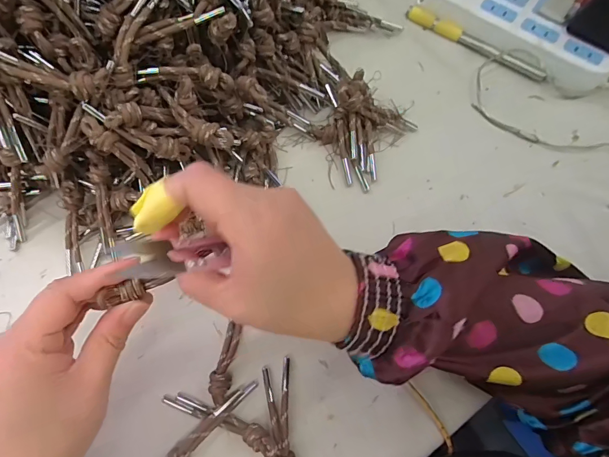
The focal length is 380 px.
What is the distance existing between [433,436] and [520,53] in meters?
0.36

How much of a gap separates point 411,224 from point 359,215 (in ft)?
0.14

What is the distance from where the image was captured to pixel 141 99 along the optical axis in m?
0.28

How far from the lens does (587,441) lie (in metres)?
0.24

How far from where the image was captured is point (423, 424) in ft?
0.92

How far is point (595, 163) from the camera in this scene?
0.38 metres

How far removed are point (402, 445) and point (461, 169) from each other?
234 mm

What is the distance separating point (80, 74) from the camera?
0.24 meters

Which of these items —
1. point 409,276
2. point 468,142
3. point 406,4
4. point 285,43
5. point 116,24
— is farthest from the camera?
point 406,4

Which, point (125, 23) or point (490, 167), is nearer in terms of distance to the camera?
point (125, 23)

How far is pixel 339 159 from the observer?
0.36 m

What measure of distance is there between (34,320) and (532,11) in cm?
49.7

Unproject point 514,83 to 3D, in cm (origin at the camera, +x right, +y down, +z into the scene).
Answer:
(20.0, -13.9, 40.9)

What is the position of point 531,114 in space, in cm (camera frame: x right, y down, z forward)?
(21.1, -10.6, 39.9)

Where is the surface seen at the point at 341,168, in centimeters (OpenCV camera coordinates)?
(3.1, -5.3, 35.5)

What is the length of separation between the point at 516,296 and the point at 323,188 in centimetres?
17.0

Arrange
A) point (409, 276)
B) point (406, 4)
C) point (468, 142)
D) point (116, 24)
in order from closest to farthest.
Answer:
point (409, 276) < point (116, 24) < point (468, 142) < point (406, 4)

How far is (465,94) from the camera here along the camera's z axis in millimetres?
397

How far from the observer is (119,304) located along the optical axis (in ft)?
0.66

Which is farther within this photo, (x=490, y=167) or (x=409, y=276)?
(x=490, y=167)

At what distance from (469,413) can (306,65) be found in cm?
31.4

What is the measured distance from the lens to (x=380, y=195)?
0.35 meters

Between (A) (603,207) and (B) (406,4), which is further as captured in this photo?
(B) (406,4)
